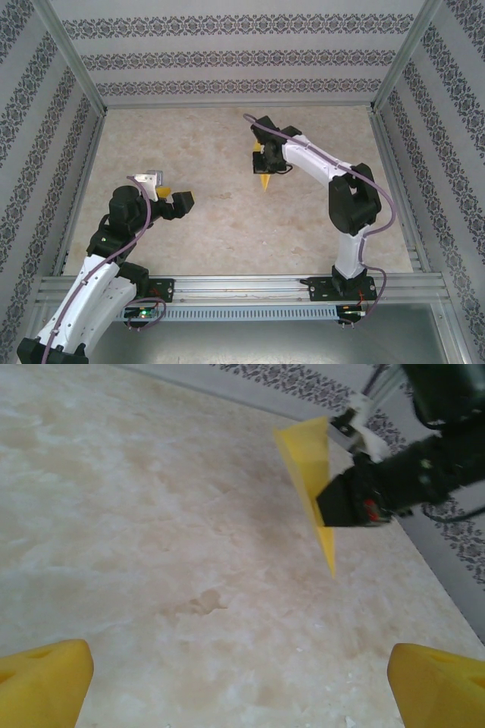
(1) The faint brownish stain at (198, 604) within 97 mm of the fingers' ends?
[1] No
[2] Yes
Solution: [1] No
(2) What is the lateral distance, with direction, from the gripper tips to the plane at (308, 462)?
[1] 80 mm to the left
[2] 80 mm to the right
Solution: [2] 80 mm to the right
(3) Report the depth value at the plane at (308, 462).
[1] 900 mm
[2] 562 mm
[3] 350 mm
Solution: [3] 350 mm
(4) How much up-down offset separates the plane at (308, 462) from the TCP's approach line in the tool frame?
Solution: 9 mm up.
